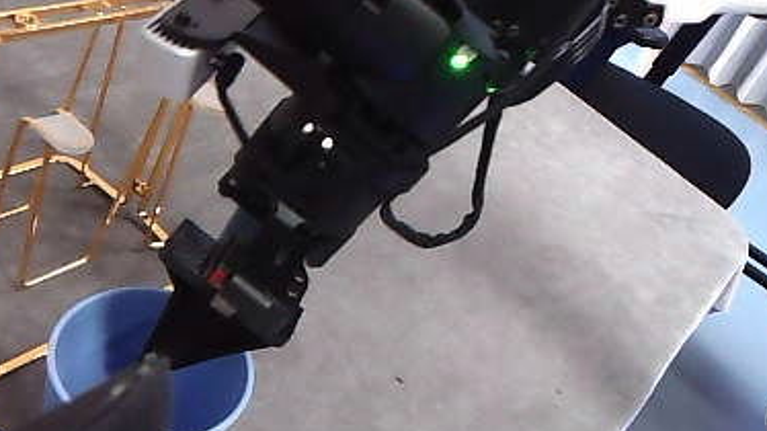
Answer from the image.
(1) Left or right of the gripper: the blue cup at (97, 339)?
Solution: left
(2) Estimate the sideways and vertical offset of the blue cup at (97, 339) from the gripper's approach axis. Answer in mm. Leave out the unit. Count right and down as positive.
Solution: -171, 132
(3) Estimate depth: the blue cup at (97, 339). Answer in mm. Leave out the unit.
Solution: 413
